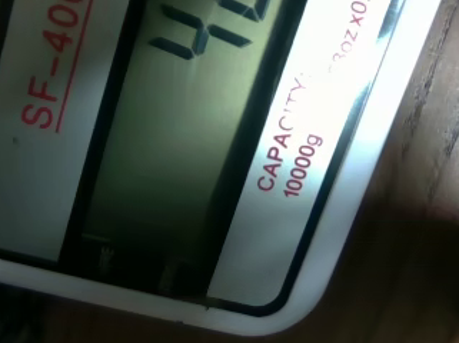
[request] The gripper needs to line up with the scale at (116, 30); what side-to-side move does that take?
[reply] 0.9 inches left
